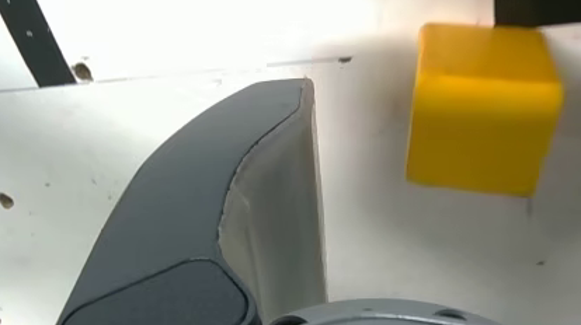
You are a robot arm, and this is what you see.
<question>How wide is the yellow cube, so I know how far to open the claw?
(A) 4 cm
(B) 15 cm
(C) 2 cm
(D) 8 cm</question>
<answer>A</answer>
